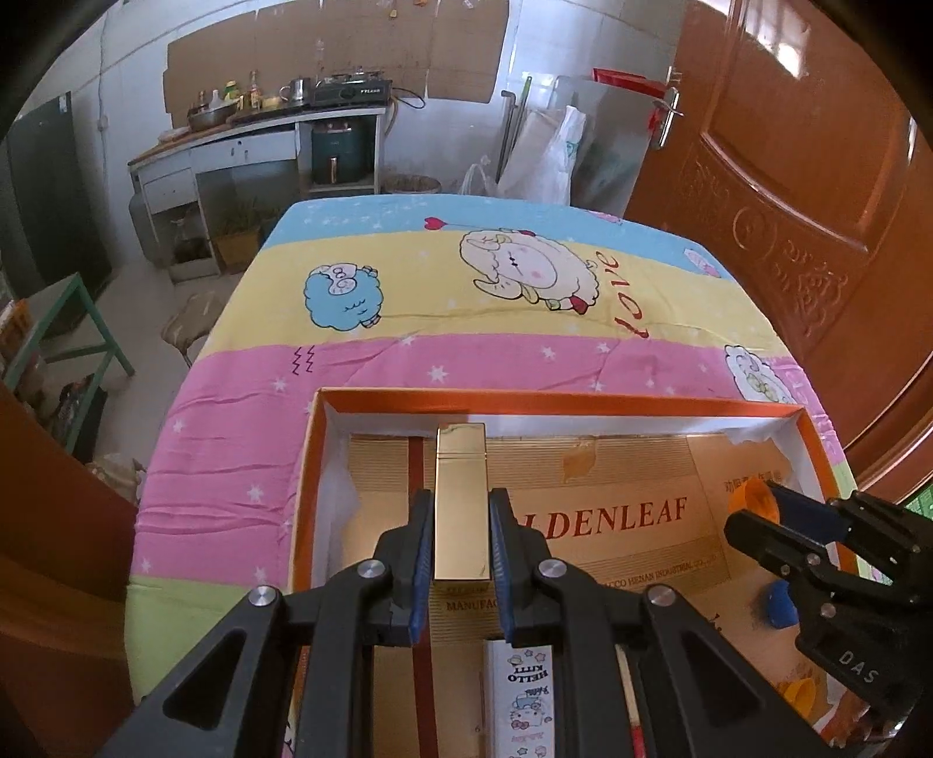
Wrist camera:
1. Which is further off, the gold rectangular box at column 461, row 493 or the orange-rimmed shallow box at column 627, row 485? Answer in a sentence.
I think the orange-rimmed shallow box.
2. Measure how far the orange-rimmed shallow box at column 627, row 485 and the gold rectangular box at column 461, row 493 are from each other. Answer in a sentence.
It comes to 8.4 centimetres.
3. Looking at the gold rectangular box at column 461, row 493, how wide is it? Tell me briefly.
roughly 1.8 centimetres
